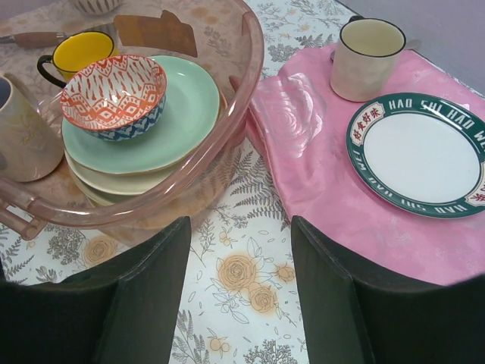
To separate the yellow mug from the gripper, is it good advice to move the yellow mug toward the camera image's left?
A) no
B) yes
B) yes

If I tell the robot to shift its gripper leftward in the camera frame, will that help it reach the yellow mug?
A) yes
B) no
A) yes

